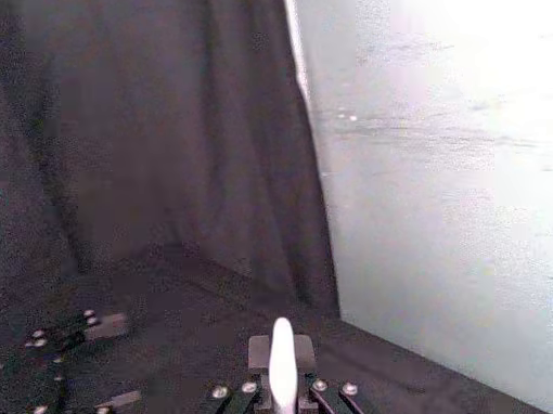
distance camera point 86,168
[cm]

Looks like 72.1 cm.

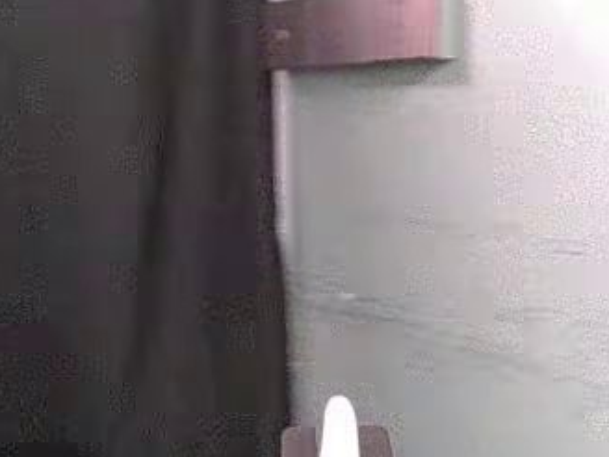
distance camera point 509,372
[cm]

Looks like 82.0 cm.

